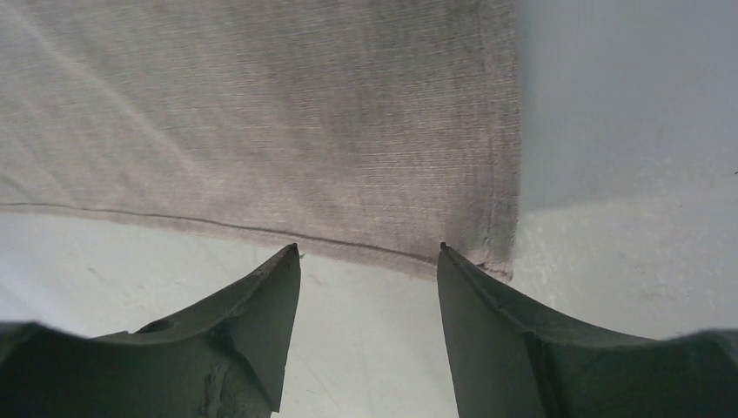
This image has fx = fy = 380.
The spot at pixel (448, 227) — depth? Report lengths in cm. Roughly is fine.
Maybe 16 centimeters.
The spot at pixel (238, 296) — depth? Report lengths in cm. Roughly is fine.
Maybe 9 centimeters.
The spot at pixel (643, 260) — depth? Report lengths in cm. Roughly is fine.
Maybe 14 centimeters.
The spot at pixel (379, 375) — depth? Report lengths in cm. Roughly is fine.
Maybe 25 centimeters.
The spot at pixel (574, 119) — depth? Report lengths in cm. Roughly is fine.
Maybe 12 centimeters.
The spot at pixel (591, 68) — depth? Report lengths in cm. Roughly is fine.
Maybe 11 centimeters.
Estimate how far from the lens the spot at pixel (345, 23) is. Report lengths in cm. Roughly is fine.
About 13 centimeters from the camera.
